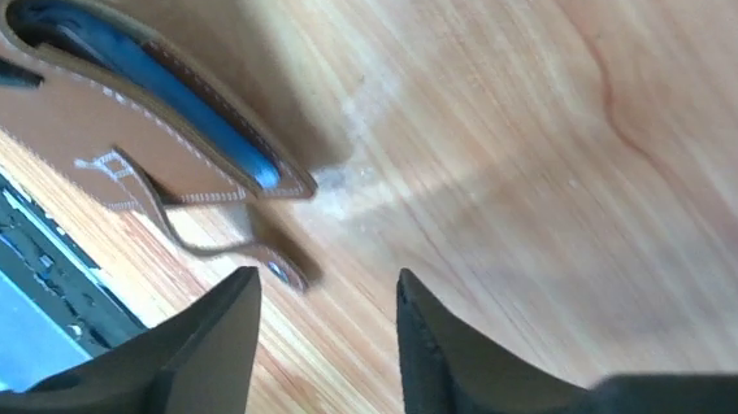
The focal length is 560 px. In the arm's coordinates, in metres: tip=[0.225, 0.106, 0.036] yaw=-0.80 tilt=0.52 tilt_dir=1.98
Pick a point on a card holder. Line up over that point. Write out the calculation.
Card holder: pixel (130, 118)
Spot straight below the gripper: (360, 230)
Gap right in the image ≈ -0.042 m
Gap up in the image ≈ 0.045 m
Image right, in the arm's axes = (cos(yaw), sin(yaw)) = (cos(-0.80), sin(-0.80)) = (0.697, -0.717)
Image up, in the arm's axes = (-sin(yaw), cos(yaw)) = (0.717, 0.697)
Move = gap right × image right + gap up × image up = -0.042 × (0.697, -0.717) + 0.045 × (0.717, 0.697) = (0.003, 0.061) m
Goal = tip + move = (0.225, 0.106) + (0.003, 0.061) = (0.228, 0.167) m
Distance to move = √(0.003² + 0.061²) = 0.061 m
Lined up before the move (within 0.02 m)? 0.061 ≥ 0.02, so no
